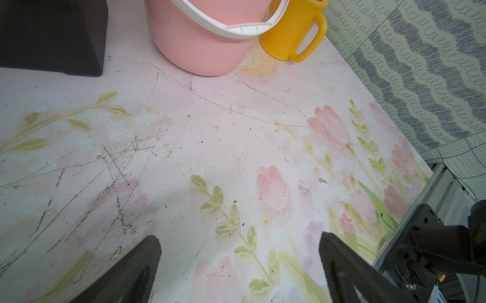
**Left/right offset of the yellow watering can seen at column 291, row 34 with respect to the end effector? Give it in centimetres. Format: JSON Count right as positive.**
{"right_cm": 10.8}

**Guess how far the yellow watering can seen at column 291, row 34 is from the lens. Give it in centimetres. Format: JSON**
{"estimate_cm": 35.3}

